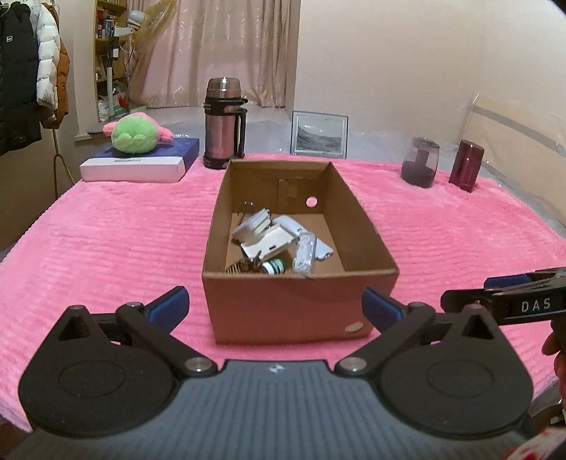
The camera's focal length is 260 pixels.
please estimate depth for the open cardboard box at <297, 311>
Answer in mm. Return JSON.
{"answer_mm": 279}
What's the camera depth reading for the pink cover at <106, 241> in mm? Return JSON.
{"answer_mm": 458}
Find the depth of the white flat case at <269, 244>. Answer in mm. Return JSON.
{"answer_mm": 452}
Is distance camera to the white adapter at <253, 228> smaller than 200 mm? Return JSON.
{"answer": false}
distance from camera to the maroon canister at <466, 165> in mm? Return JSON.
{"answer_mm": 780}
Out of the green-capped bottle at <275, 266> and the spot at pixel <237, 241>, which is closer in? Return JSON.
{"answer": "green-capped bottle at <275, 266>"}
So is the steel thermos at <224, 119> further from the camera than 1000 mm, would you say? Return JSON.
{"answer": false}
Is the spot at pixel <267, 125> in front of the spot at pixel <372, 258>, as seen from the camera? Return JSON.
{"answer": false}
